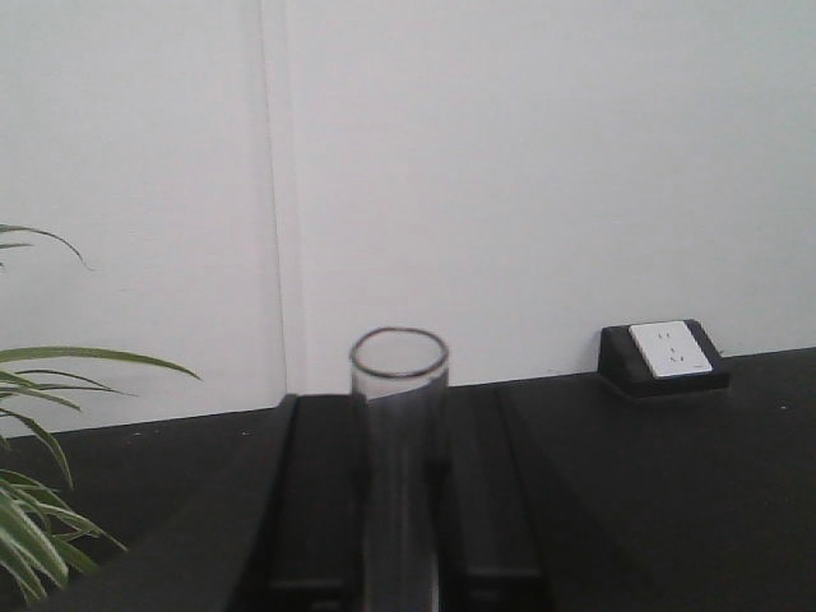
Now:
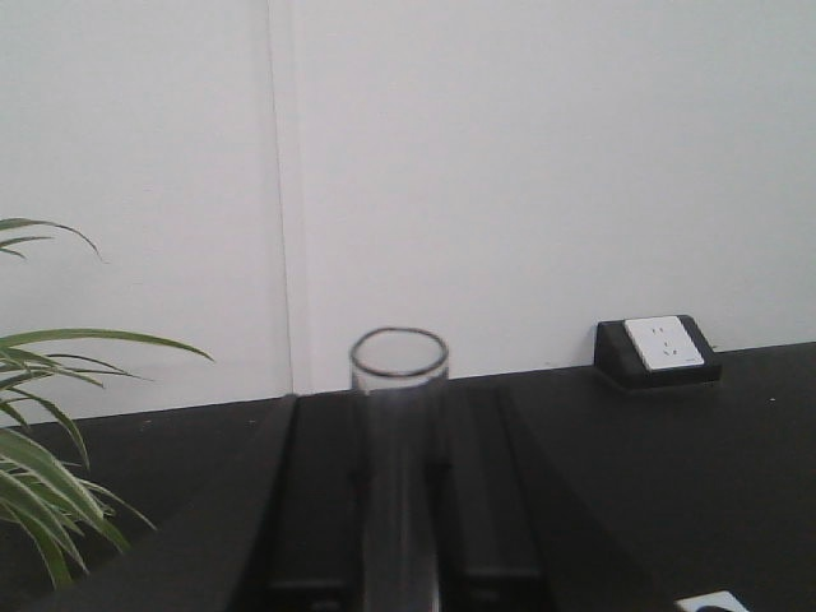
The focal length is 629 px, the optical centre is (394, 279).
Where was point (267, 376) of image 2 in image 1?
[259, 386]
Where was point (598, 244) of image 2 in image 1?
[602, 246]
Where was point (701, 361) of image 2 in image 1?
[709, 367]
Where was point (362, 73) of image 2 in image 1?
[357, 70]
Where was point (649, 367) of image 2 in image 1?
[656, 375]
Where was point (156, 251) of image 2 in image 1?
[142, 257]
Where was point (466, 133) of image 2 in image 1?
[465, 132]
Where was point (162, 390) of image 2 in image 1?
[150, 401]
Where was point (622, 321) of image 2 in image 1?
[628, 327]
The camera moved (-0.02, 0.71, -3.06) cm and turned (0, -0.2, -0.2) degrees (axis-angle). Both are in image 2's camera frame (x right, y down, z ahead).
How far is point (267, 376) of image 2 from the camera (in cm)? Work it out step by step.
Match in image 1: (259, 386)
Lens distortion: small
Corrected for the turn = (259, 386) rotated by (0, 0.2, 0.2) degrees = (261, 385)
Shift in y = 385 - 376 = 9 px, too small to triangulate
Estimated depth: about 84.0 cm
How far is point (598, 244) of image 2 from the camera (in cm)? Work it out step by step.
Match in image 1: (602, 246)
Lens distortion: small
Corrected for the turn = (602, 246) rotated by (0, 0.2, 0.2) degrees = (605, 247)
Shift in x = 605 - 598 = 7 px, too small to triangulate
Estimated depth: about 89.3 cm
